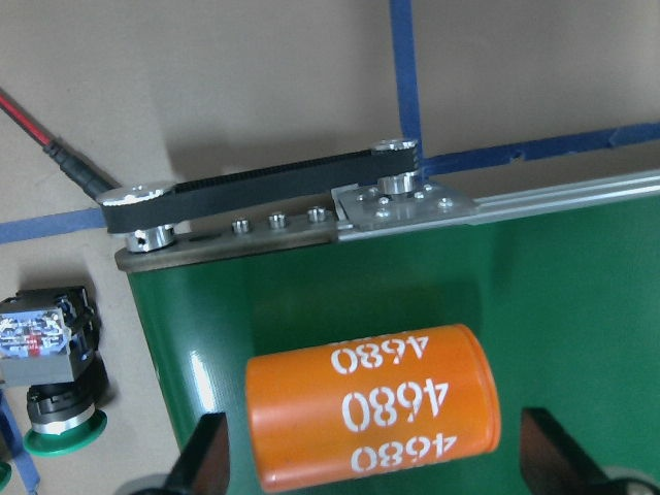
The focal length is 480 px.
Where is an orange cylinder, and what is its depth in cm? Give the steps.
Position in the image: (361, 407)
Opposite edges: (250, 427), (494, 385)
Span in pixels = √((494 - 250)² + (427 - 385)²) = 248 px
Physical span ≈ 8.1 cm
Depth = focal length · physical span / span in pixels = 480 · 8.1 / 248 = 15.7 cm
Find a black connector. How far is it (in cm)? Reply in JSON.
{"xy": [93, 185], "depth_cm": 22.1}
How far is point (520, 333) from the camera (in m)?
0.195
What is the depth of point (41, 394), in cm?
22.9
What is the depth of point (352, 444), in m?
0.153
